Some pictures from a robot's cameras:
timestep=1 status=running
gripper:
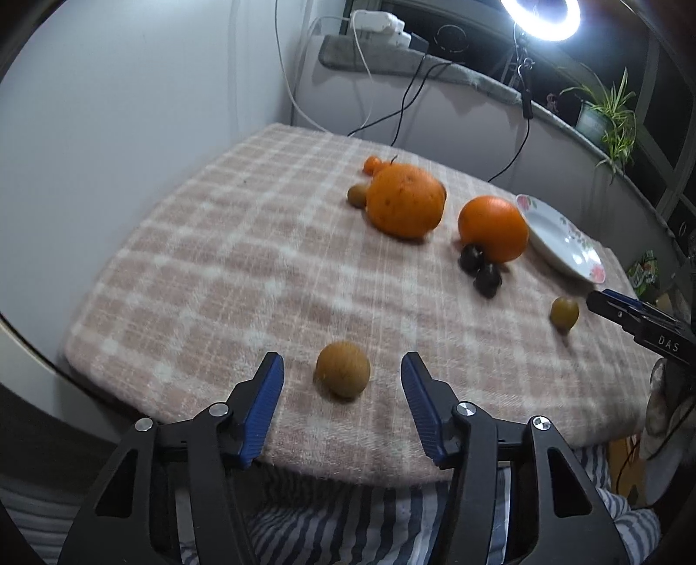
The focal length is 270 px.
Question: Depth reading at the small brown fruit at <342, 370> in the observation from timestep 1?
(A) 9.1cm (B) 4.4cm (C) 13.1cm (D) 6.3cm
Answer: C

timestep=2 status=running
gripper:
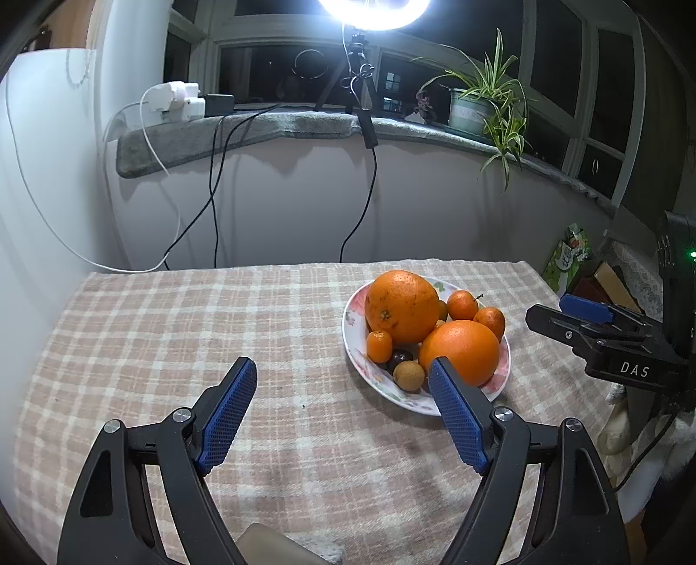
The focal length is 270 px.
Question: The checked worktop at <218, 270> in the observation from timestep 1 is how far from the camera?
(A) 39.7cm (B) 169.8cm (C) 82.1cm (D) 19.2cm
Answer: D

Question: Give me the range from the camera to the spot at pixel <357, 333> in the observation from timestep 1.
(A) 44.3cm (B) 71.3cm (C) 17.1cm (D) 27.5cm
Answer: C

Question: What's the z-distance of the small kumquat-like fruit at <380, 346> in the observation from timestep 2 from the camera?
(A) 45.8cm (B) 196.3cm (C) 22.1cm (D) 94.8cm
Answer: C

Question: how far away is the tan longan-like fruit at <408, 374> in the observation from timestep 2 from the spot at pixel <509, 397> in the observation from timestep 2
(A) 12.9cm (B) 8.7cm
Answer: A

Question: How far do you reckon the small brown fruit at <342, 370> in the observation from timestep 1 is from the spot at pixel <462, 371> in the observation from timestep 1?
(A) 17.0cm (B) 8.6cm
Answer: B

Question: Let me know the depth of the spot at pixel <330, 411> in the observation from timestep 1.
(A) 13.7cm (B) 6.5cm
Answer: A

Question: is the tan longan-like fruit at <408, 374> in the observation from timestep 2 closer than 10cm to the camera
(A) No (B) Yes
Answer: A

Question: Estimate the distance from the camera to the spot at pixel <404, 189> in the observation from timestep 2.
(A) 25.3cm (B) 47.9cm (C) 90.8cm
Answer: B

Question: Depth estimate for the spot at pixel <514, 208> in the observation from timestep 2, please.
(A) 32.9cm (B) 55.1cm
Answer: B

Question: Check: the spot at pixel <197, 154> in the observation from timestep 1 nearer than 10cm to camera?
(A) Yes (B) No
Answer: B

